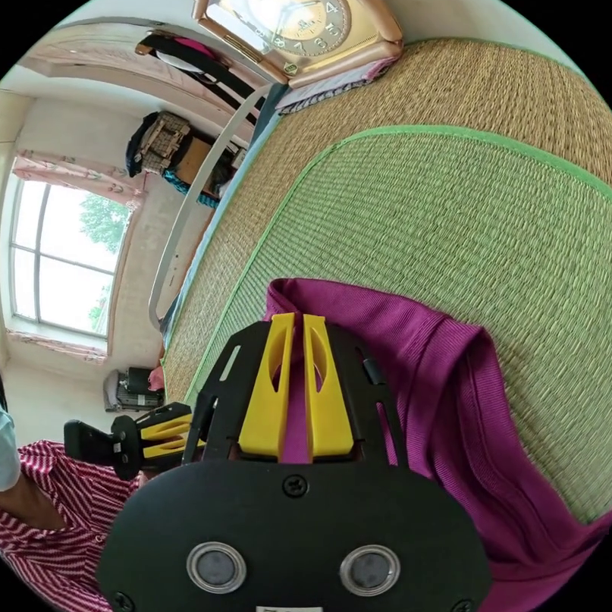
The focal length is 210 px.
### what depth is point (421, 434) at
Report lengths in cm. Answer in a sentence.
The camera is 9.6 centimetres from point (421, 434).

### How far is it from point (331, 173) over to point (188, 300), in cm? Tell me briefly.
Around 47.4 centimetres, point to point.

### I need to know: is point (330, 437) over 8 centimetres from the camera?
no

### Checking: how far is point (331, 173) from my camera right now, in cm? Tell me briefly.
22.7 centimetres or so.

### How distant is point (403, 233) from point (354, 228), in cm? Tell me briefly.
Roughly 4.9 centimetres in a straight line.

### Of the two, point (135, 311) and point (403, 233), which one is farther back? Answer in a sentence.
Point (135, 311) is more distant.

